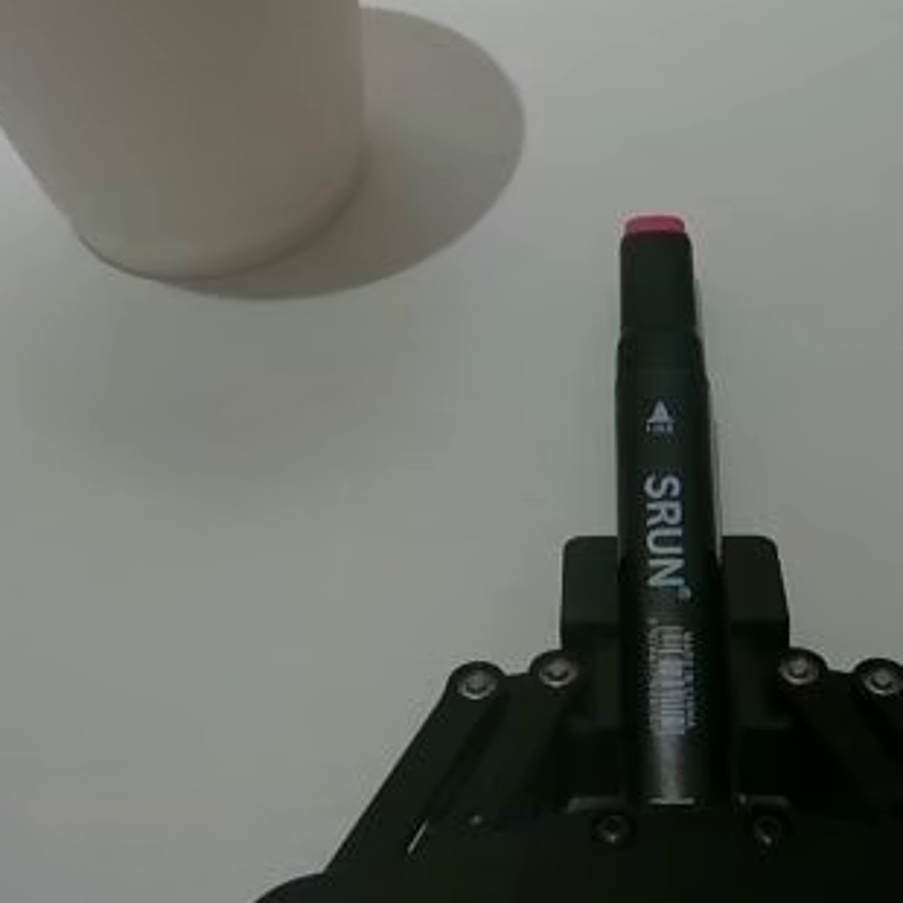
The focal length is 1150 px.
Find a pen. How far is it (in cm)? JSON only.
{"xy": [665, 441], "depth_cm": 17.3}
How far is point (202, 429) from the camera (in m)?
0.198
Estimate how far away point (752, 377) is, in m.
0.207
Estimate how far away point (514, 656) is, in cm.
17.3
